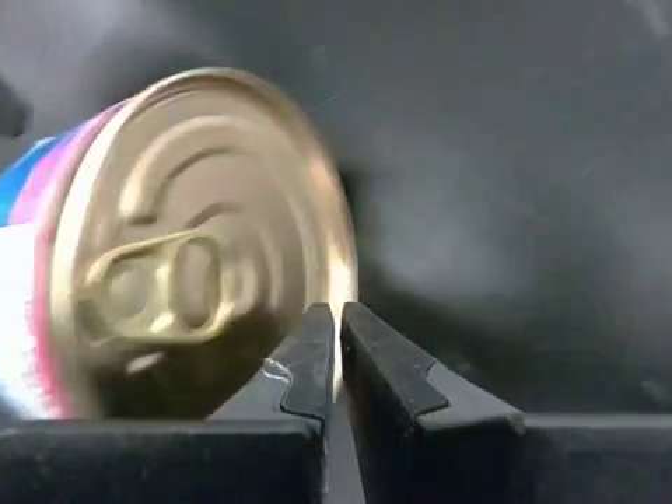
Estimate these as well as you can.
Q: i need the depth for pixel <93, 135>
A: 4.0 inches, roughly.
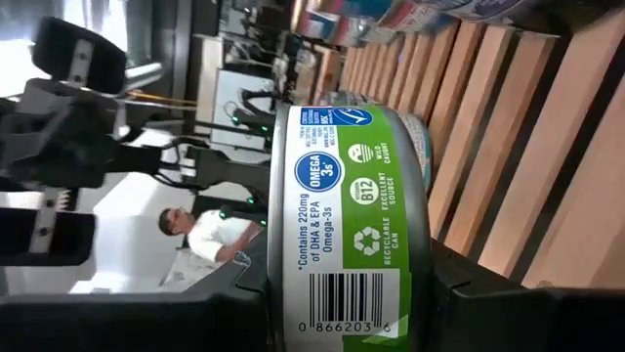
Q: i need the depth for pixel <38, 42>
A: 9.3 inches, roughly.
